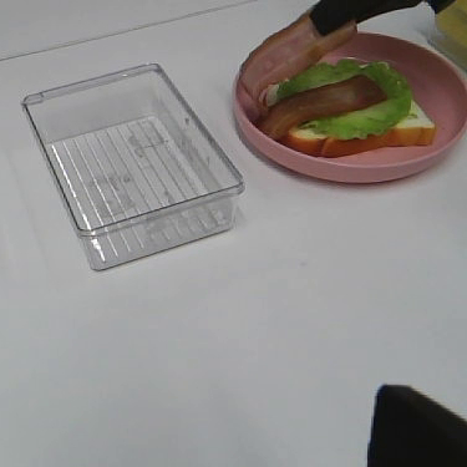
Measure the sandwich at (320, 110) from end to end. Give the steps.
Actual span ≈ 13.2 cm
Edges: (262, 118), (412, 98)
Apparent span = √((412 - 262)² + (118 - 98)²) = 151 px
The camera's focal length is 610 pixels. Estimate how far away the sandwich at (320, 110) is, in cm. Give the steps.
Depth = focal length × actual span / apparent span = 610 × 13.2 / 151 = 53.3 cm
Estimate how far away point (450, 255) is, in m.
0.467
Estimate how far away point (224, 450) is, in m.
0.375
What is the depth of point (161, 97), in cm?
57.9
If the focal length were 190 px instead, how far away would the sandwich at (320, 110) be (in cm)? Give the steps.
Depth = focal length × actual span / apparent span = 190 × 13.2 / 151 = 16.6 cm
